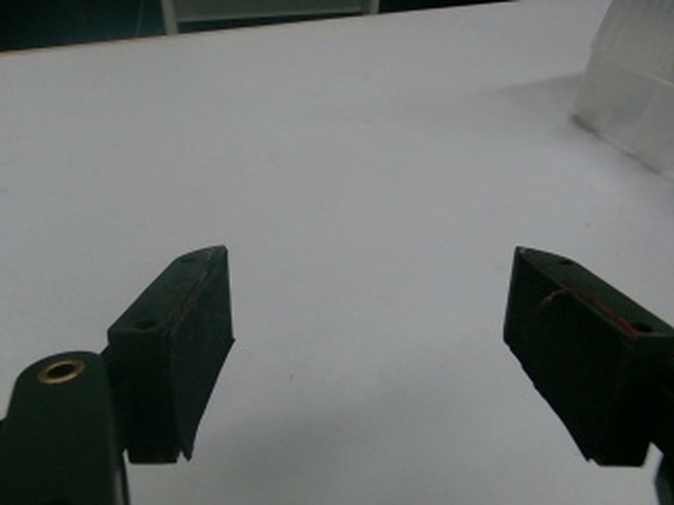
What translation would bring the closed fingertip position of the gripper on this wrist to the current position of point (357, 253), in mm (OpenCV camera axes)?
(3, -7, 111)

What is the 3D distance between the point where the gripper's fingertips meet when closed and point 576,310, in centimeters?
4.8

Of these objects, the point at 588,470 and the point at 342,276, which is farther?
the point at 342,276

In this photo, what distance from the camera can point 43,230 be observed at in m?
0.218

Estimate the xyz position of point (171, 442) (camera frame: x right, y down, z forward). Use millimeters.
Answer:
(-25, 29, 69)

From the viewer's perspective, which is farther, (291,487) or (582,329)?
(291,487)

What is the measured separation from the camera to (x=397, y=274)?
218mm

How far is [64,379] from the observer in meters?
0.062

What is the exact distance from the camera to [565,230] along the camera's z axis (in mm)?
251

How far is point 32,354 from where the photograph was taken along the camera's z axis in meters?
0.172

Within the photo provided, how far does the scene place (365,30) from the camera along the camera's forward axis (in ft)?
1.425

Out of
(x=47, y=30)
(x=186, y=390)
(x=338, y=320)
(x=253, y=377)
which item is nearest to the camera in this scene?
(x=186, y=390)

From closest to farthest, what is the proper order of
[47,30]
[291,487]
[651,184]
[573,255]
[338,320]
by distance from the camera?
[291,487] < [338,320] < [573,255] < [651,184] < [47,30]

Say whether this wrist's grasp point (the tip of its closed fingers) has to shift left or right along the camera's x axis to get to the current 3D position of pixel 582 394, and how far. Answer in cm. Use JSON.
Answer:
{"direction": "right", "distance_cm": 3.6}

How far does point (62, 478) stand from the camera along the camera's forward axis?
1.81 inches

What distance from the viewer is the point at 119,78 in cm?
33.0

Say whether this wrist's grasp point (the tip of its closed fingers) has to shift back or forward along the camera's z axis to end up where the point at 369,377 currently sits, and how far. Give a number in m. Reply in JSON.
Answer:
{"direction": "forward", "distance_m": 0.065}

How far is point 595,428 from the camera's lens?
0.252ft

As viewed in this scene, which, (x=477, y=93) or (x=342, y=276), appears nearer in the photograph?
(x=342, y=276)

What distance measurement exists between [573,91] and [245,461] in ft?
1.225

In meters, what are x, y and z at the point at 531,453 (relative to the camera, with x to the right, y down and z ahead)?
(0.069, 0.071, 0.163)

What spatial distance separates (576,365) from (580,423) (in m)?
0.010

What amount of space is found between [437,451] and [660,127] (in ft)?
0.832

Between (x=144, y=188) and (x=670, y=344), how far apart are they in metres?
0.240

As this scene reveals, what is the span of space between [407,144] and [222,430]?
8.33 inches

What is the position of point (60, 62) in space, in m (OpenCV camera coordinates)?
(-0.211, -0.145, 0.341)

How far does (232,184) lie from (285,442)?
5.85 inches
